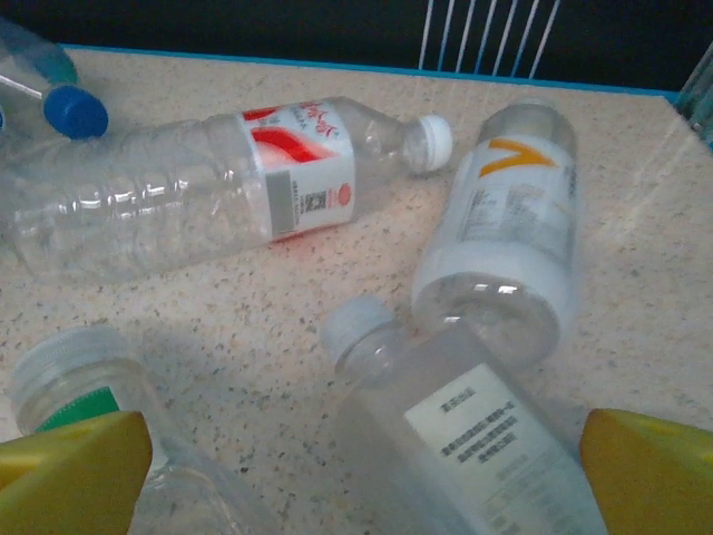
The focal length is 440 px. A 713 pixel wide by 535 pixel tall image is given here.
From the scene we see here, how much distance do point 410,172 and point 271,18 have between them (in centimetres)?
25.3

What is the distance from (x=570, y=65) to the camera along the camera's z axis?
1.377 ft

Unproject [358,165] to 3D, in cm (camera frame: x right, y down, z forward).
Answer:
(0.0, -5.4, 22.1)

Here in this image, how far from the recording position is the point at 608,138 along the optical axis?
1.133 feet

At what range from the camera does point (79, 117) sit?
0.870 feet

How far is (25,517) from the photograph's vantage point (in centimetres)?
6.2

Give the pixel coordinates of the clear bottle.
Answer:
[479, 435]

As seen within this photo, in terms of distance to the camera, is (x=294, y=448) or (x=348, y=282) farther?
(x=348, y=282)

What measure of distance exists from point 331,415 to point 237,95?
0.279 m

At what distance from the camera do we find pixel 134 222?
20.2 centimetres

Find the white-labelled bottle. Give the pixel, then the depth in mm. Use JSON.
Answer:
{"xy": [504, 212], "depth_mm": 173}

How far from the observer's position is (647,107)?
38.3 cm

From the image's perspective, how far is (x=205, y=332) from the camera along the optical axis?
20.7 centimetres

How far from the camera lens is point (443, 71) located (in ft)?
1.396

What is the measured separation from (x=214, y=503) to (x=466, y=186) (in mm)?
166

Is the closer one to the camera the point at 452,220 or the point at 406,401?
the point at 406,401

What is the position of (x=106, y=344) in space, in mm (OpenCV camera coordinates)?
(-90, 26, 155)

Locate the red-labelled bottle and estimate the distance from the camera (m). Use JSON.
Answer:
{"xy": [301, 167], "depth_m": 0.208}

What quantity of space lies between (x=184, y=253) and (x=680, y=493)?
8.45 inches

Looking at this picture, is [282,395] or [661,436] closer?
[661,436]
